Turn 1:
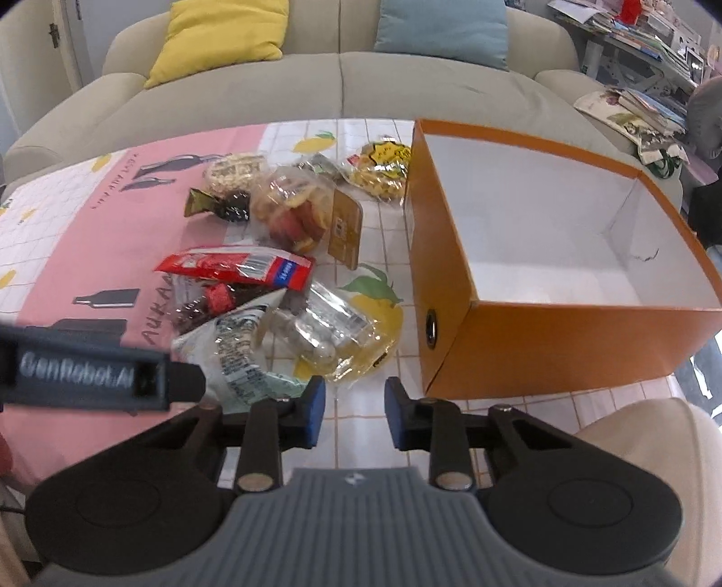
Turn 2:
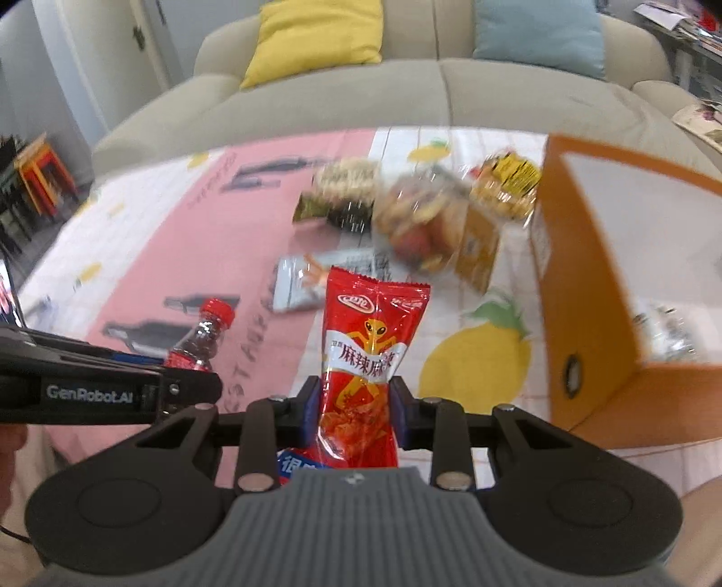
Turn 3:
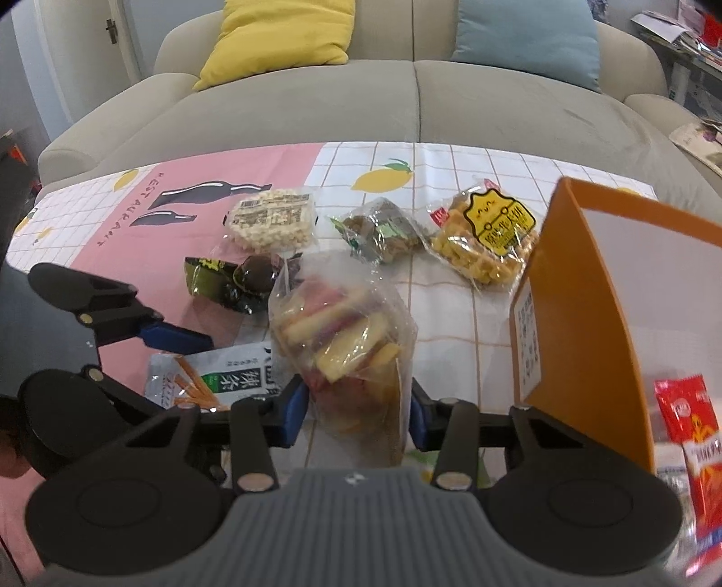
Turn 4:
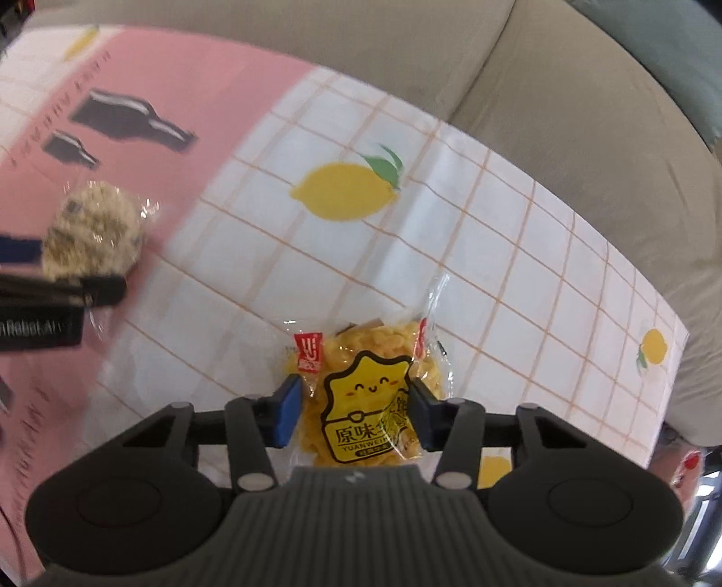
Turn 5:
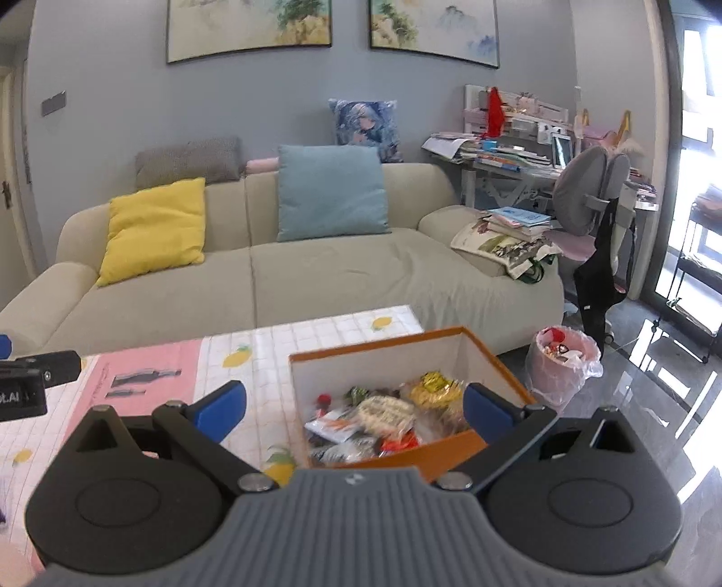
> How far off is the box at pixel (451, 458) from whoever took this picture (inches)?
14.1
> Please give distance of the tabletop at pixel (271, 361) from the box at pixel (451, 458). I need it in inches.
16.2
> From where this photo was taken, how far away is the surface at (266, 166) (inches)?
54.4
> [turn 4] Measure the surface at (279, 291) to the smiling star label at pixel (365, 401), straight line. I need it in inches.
3.8
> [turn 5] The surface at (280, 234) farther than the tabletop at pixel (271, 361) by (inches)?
24.0
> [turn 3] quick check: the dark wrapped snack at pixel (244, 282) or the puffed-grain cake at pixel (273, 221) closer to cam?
dark wrapped snack
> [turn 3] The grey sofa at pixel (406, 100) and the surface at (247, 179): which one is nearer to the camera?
surface at (247, 179)
